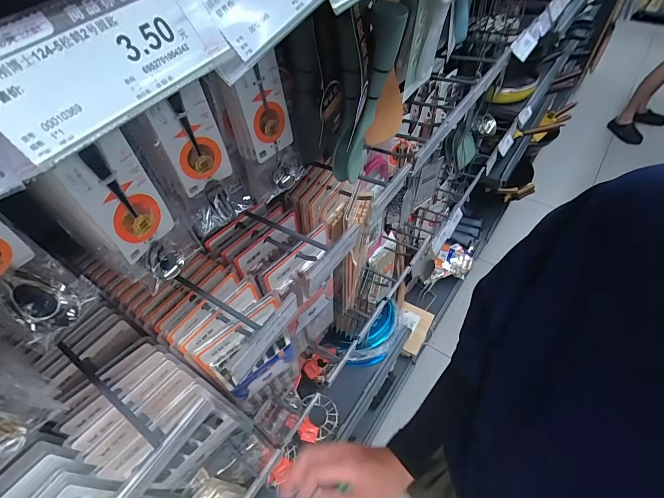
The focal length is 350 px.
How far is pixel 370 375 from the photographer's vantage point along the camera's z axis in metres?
1.194

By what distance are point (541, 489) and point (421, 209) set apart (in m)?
0.859

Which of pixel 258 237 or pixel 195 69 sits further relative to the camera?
pixel 258 237

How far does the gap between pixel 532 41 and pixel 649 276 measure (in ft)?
2.530

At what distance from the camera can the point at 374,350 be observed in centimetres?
121.8

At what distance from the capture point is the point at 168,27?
150 millimetres

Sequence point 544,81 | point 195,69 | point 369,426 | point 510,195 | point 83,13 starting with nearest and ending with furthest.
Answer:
point 83,13
point 195,69
point 369,426
point 544,81
point 510,195

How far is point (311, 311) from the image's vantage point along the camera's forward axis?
60.9 centimetres

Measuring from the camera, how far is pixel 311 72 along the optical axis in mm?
392

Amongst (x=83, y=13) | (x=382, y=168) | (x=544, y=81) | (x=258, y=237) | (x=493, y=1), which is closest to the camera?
(x=83, y=13)

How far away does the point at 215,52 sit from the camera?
16.4 cm

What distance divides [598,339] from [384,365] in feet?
3.248

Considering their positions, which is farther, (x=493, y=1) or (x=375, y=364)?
(x=375, y=364)

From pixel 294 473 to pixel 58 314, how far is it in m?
0.303

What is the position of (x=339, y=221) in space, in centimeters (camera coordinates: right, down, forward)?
(1.3, -4.5, 57.0)

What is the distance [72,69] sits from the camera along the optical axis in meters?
0.130

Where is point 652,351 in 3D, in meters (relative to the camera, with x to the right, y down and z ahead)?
(0.267, 0.085, 0.292)

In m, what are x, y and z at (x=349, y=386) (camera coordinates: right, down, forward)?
(0.058, 0.454, 1.154)

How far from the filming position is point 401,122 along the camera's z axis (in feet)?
2.315

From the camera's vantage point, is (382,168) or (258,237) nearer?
(258,237)

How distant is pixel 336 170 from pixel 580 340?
32.8 centimetres

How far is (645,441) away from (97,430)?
20.17 inches

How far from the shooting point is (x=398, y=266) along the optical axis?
1.207m
